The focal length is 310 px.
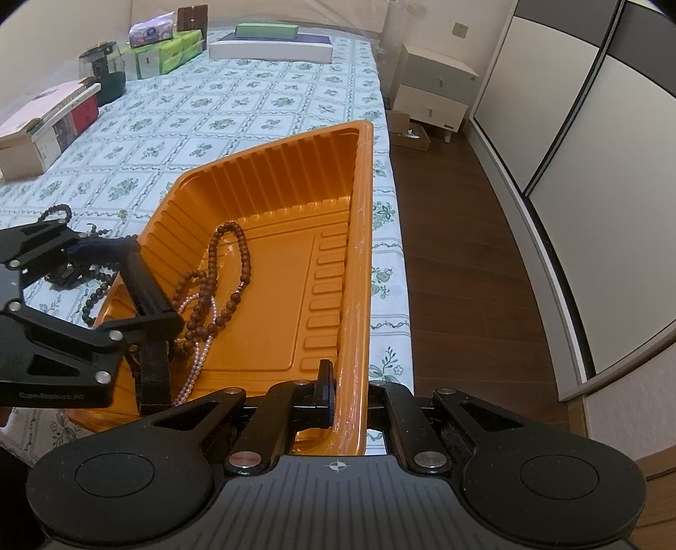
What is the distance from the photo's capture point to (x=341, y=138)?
0.247 m

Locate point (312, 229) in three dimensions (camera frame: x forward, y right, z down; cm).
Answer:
(26.5, -2.1, -5.4)

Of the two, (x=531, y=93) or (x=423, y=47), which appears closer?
(x=531, y=93)

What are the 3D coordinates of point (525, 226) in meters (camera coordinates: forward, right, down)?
(1.134, 0.791, -0.280)

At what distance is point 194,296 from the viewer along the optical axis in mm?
256

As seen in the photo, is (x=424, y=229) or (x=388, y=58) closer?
(x=424, y=229)

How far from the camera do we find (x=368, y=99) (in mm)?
583

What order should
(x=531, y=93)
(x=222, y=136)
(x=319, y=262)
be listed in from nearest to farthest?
(x=319, y=262)
(x=222, y=136)
(x=531, y=93)

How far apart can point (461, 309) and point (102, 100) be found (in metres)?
1.179

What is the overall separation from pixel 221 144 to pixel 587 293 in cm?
111.0

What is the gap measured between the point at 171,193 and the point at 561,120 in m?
1.360

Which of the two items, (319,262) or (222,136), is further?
(222,136)

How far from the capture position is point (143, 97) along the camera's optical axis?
0.504 metres

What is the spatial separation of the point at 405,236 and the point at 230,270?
92.8cm

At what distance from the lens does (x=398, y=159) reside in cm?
140.0

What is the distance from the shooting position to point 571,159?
0.875 meters

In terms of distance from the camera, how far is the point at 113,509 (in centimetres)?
3.2

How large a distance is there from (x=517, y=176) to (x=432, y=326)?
0.914 meters

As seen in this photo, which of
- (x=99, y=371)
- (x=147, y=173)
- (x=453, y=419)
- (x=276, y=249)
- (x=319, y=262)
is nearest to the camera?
(x=453, y=419)

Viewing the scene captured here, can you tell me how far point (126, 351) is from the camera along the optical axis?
13.0 centimetres

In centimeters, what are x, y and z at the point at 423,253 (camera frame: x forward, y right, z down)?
(107.5, 30.4, -14.1)

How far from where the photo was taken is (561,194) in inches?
37.54

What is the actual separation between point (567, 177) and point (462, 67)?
86.8cm
